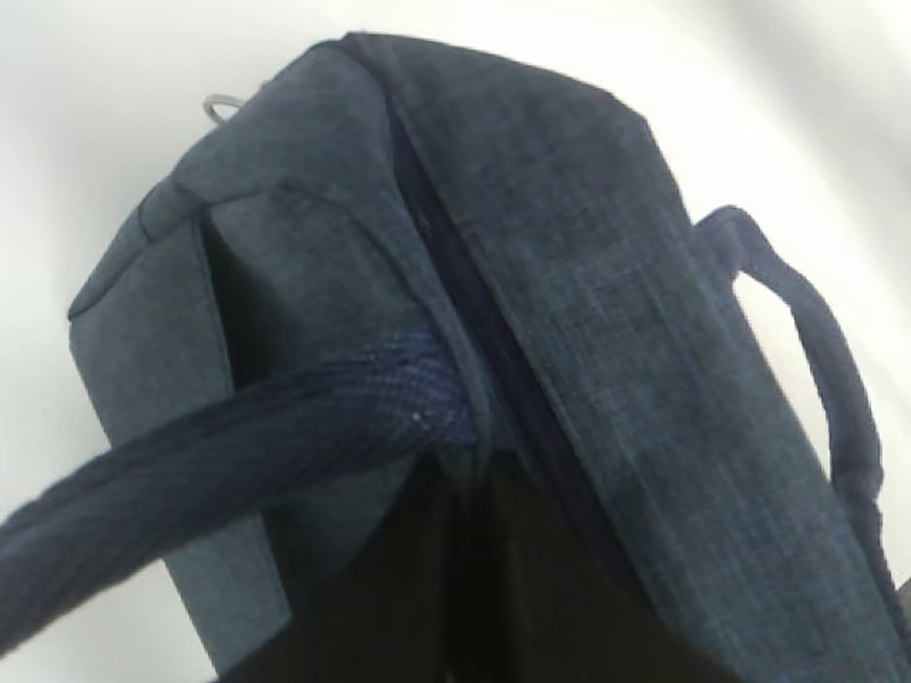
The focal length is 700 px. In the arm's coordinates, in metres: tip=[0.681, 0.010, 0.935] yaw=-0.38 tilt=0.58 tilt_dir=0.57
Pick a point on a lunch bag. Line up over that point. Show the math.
Lunch bag: at (568, 256)
Where the gripper would land: (312, 437)
Gap right in the picture ≈ 0.016 m
Gap up in the picture ≈ 0.043 m
Picture right, in the arm's axes = (cos(yaw), sin(yaw)) = (cos(-0.38), sin(-0.38)) = (0.929, -0.371)
Picture up, in the arm's axes = (-sin(yaw), cos(yaw)) = (0.371, 0.929)
Move = gap right × picture right + gap up × picture up = 0.016 × (0.929, -0.371) + 0.043 × (0.371, 0.929) = (0.031, 0.034) m
Target = tip + move = (0.681, 0.010) + (0.031, 0.034) = (0.712, 0.044) m
Distance to move = √(0.031² + 0.034²) = 0.046 m
Already lined up (within 0.02 m)? 0.046 ≥ 0.02, so no
